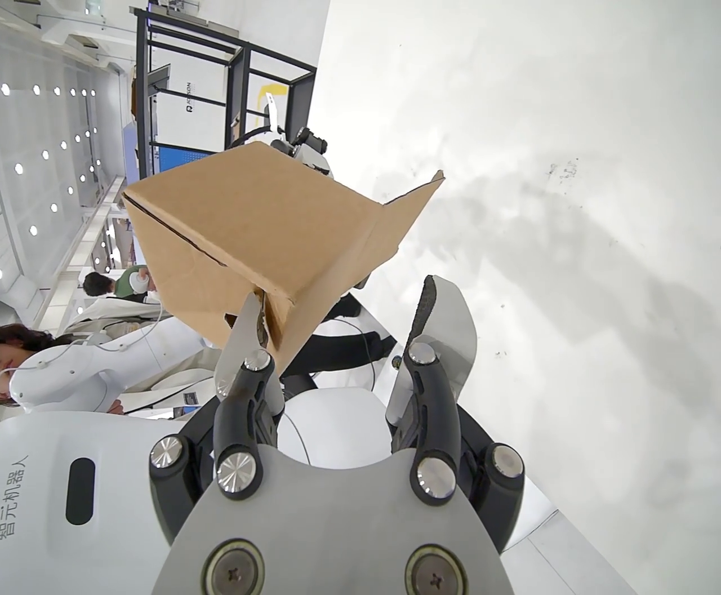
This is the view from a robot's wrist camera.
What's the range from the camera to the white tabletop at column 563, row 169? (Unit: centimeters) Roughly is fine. 24 centimeters
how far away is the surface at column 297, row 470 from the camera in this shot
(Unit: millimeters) 61 millimeters
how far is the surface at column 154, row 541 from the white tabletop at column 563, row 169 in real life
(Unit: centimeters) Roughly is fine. 51 centimeters
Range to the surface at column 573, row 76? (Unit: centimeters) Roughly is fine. 22 centimeters
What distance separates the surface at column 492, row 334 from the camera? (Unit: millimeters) 310 millimeters
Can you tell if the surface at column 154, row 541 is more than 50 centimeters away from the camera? no
